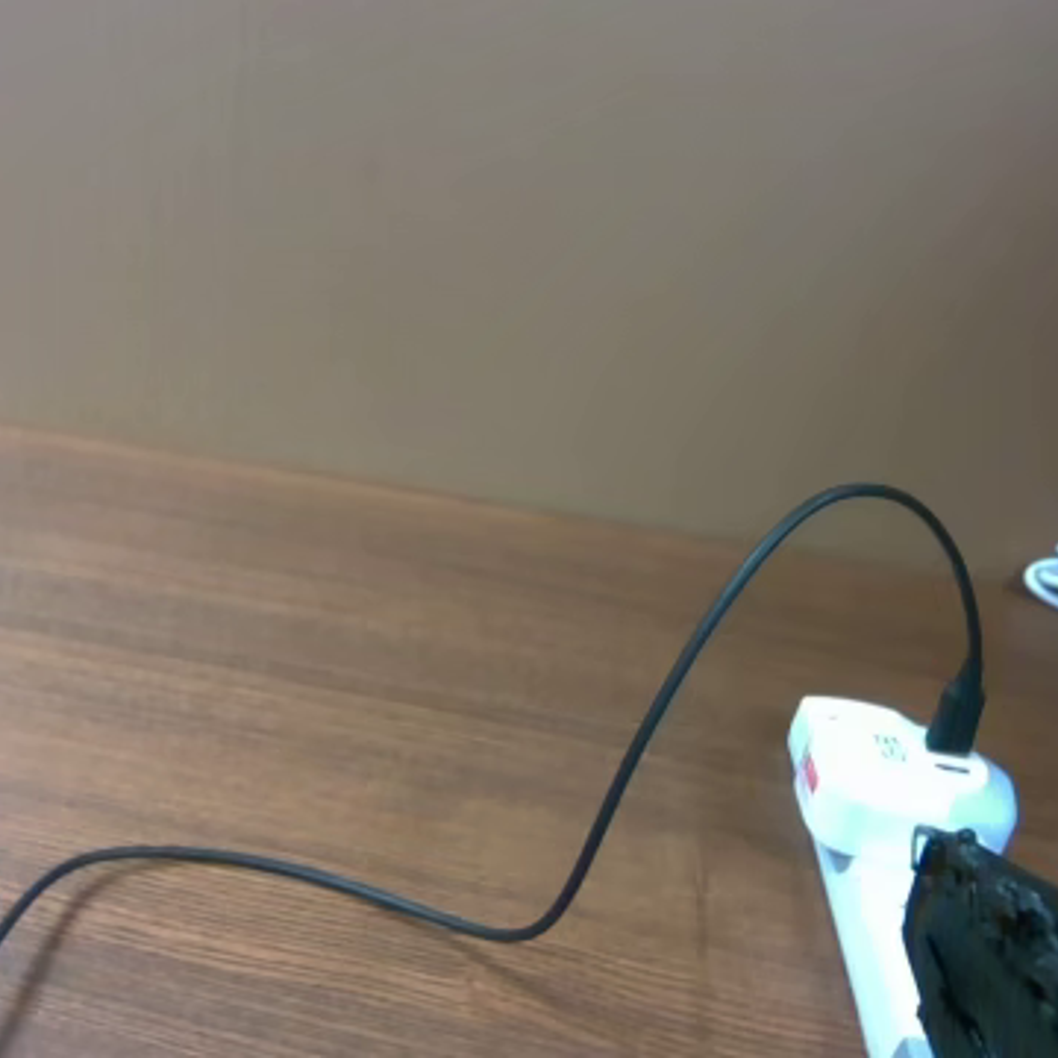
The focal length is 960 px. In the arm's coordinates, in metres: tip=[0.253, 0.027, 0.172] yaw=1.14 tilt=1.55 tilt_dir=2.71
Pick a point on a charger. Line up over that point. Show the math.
Charger: at (953, 718)
Spot straight below the gripper: below the image
Error right in the image ≈ 0.189 m
Error up in the image ≈ 0.204 m
Image right, in the arm's axes = (cos(yaw), sin(yaw)) = (cos(1.14), sin(1.14)) = (0.418, 0.909)
Image up, in the arm's axes = (-sin(yaw), cos(yaw)) = (-0.909, 0.418)
Move = error right * image right + error up * image up = 0.189 * (0.418, 0.909) + 0.204 * (-0.909, 0.418) = (-0.106, 0.257) m
New position = tip + move = (0.253, 0.027) + (-0.106, 0.257) = (0.147, 0.284) m
Length of the move = sqrt((-0.106)^2 + 0.257^2) = 0.278 m
Lined up already (within 0.02 m)? 0.278 >= 0.02, so no
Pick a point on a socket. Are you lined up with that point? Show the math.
Socket: at (889, 794)
Spot straight below the gripper: below the image
Error right in the image ≈ 0.164 m
Error up in the image ≈ 0.183 m
Image right, in the arm's axes = (cos(yaw), sin(yaw)) = (cos(1.14), sin(1.14)) = (0.418, 0.909)
Image up, in the arm's axes = (-sin(yaw), cos(yaw)) = (-0.909, 0.418)
Move = error right * image right + error up * image up = 0.164 * (0.418, 0.909) + 0.183 * (-0.909, 0.418) = (-0.098, 0.226) m
New position = tip + move = (0.253, 0.027) + (-0.098, 0.226) = (0.155, 0.253) m
Length of the move = sqrt((-0.098)^2 + 0.226^2) = 0.246 m
Lined up (within 0.02 m)? 0.246 >= 0.02, so no
